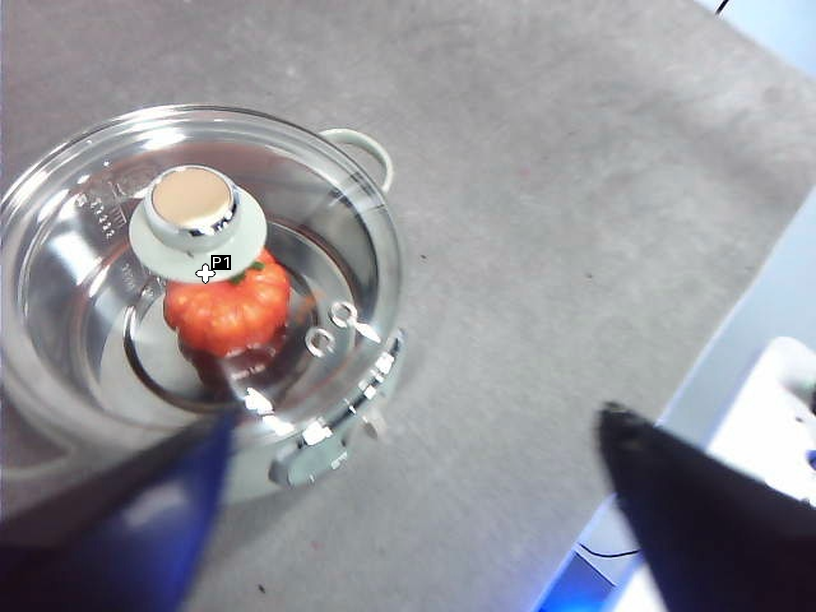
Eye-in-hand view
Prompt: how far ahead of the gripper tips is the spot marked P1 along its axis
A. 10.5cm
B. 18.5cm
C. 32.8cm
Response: B

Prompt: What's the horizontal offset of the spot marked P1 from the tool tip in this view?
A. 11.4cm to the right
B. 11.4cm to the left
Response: B

